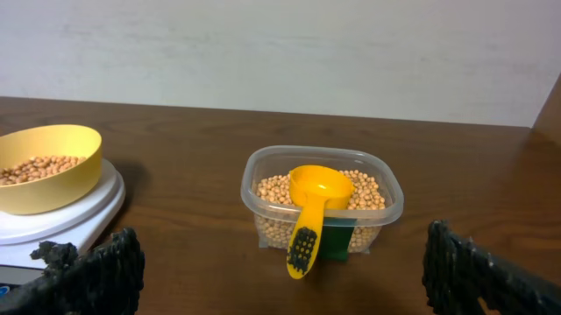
Estimate depth: point x=449, y=165.
=> 46.0 centimetres
the depth at point x=459, y=77?
=> 56.8 centimetres
Which one is more distant from the lens: point x=371, y=198 or point x=375, y=15?
=> Point x=375, y=15
How far is it from point x=375, y=15 over to point x=371, y=198?
=> 37.7 centimetres
Length of the straight line joining point x=490, y=222 and point x=449, y=165?
=> 13.4 centimetres
Could you check which is nearer to the camera, point x=495, y=161 or point x=490, y=222?
=> Point x=490, y=222
Find the depth of point x=230, y=245.
=> 30.3 centimetres
